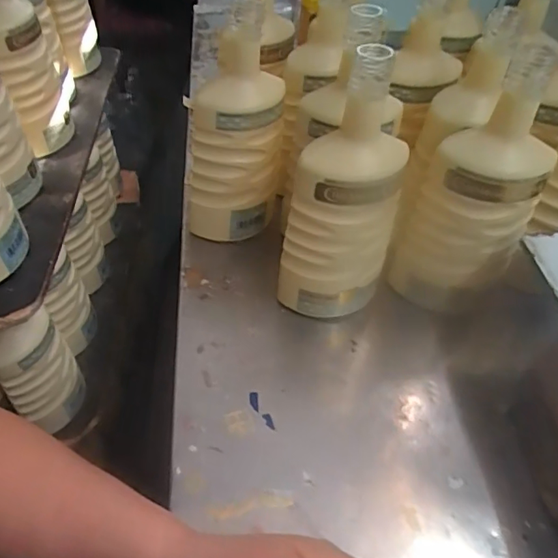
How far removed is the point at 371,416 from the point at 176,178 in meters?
1.12

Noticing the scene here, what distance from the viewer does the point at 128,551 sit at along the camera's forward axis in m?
0.30

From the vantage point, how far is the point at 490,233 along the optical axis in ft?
1.55

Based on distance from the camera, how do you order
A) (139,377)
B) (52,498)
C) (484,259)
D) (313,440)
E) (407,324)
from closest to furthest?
(52,498)
(313,440)
(484,259)
(407,324)
(139,377)

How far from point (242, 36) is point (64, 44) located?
0.35 m

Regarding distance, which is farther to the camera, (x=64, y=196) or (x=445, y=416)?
(x=64, y=196)

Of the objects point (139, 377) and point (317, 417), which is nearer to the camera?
point (317, 417)

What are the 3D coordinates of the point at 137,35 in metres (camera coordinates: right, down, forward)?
(-0.352, -0.607, 1.228)

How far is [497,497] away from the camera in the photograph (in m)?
0.44

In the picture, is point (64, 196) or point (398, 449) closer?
point (398, 449)

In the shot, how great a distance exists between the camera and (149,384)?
1.15 m

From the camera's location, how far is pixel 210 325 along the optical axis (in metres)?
0.51

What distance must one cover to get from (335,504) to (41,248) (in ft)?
1.26

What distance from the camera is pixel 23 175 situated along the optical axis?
1.804 feet

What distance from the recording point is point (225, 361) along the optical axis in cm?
48.5

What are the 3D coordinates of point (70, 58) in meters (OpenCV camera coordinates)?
(-0.290, -0.307, 0.680)

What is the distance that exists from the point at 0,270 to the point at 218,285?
0.22 m

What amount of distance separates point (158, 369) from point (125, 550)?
88.5 centimetres

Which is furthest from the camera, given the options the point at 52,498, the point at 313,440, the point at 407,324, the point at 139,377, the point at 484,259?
the point at 139,377

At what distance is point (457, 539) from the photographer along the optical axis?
41.0 cm

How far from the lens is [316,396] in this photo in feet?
1.55

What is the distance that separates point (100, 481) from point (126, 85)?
1160 mm

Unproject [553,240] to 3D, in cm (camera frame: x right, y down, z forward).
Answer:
(22.9, -3.4, 45.5)
